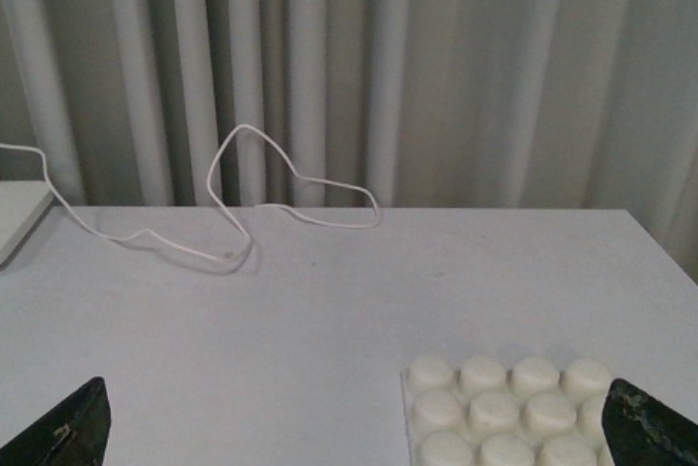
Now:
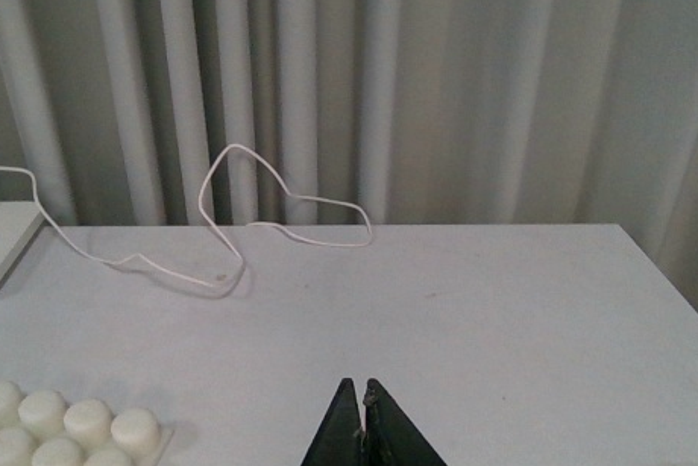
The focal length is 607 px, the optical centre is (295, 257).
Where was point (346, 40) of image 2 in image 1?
[356, 22]
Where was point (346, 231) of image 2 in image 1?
[354, 213]
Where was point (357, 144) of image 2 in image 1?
[366, 128]
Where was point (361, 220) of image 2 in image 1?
[369, 203]
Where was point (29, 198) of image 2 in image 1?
[39, 177]
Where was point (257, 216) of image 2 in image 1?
[265, 198]
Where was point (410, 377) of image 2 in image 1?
[416, 351]
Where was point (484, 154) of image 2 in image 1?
[493, 139]
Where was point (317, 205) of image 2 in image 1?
[325, 187]
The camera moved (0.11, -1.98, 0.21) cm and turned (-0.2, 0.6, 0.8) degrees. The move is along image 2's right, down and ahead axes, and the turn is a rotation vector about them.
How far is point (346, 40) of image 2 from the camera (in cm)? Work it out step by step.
Same point in image 1: (356, 22)
Lens distortion: small
With the camera's turn undone = (356, 22) rotated by (0.2, -0.6, -0.8) degrees = (346, 19)
Disparity in y = 19 - 40 = -21 px
Pixels from centre = 19 - 257 = -238 px
Depth = (focal length · move down - pixels from centre · move ahead) / disparity = (607 · (-1.98) - (-238) · 0.21) / (-21) = (-1201.86 - (-49.98)) / (-21) = -1151.88 / (-21) = 54.9 cm
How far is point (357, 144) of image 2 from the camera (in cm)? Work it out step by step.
Same point in image 1: (366, 128)
Lens distortion: small
With the camera's turn undone = (366, 128) rotated by (0.2, -0.6, -0.8) degrees = (358, 125)
Disparity in y = 125 - 144 = -19 px
Pixels from centre = 125 - 257 = -132 px
Depth = (focal length · move down - pixels from centre · move ahead) / disparity = (607 · (-1.98) - (-132) · 0.21) / (-19) = (-1201.86 - (-27.72)) / (-19) = -1174.14 / (-19) = 61.8 cm
